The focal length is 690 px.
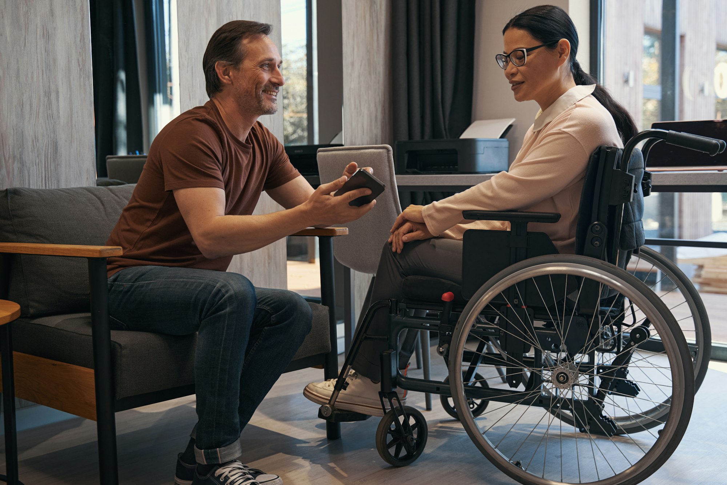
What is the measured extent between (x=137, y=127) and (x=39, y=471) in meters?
1.23

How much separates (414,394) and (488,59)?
1.88m

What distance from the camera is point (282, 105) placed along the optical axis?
316 centimetres

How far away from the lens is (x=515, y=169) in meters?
1.68

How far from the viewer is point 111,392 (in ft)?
5.08

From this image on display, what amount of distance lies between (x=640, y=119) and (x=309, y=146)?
1653mm

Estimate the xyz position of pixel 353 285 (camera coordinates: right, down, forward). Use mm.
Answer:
(-51, 217, 3502)

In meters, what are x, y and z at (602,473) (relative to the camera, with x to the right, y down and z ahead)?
(0.63, 0.61, 1.81)

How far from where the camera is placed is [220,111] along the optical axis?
1.87 metres

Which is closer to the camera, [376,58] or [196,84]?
[196,84]

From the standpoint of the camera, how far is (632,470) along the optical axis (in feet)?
4.95

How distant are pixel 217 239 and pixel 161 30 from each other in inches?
52.9

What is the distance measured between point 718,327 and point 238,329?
108 inches

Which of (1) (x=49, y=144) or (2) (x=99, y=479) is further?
(1) (x=49, y=144)

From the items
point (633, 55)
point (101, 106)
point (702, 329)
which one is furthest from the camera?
point (633, 55)

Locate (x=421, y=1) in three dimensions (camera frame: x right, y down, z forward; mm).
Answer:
(301, -1259, 3582)

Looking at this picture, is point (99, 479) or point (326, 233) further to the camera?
point (326, 233)

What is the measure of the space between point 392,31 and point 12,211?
231cm

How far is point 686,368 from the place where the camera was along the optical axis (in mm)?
1440

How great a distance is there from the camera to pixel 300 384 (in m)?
2.71

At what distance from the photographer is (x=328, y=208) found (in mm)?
1621

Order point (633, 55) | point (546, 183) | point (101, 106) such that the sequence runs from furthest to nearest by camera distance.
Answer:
point (633, 55), point (101, 106), point (546, 183)

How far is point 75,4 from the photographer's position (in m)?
2.29
